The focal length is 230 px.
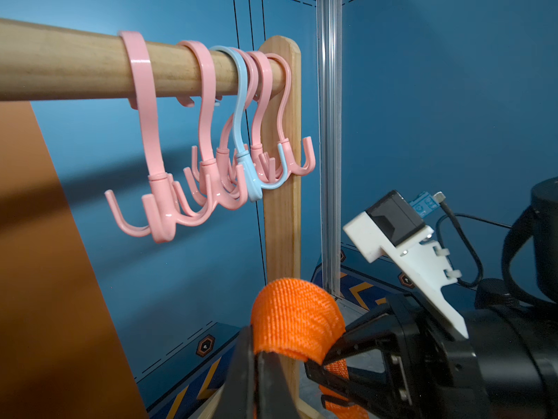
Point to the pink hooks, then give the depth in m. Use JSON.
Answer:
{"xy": [161, 210], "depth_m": 0.139}

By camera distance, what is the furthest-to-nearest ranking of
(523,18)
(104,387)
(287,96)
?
(523,18) > (104,387) > (287,96)

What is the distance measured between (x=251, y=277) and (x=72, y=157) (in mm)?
412

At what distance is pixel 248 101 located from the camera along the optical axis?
0.621 feet

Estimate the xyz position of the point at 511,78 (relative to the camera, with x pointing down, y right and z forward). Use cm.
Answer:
(-20.6, 38.7, 43.1)

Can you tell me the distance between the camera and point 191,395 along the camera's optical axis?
487mm

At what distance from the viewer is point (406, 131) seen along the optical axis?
0.555 m

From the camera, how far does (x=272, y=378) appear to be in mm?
68

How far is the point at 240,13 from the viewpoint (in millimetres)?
416

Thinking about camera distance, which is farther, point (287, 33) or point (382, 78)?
point (382, 78)

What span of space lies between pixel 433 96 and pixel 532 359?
49.1 cm

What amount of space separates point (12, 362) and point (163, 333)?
195 millimetres

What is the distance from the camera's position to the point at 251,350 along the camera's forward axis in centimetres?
7.9

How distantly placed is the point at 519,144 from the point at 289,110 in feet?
1.505

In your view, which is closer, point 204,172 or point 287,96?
point 204,172

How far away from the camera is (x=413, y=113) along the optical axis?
21.03 inches

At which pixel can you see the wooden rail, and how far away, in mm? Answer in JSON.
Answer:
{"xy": [37, 61], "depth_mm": 85}

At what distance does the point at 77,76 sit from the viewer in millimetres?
96

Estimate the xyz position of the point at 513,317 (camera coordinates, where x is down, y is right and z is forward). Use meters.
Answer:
(0.065, 0.150, 0.168)
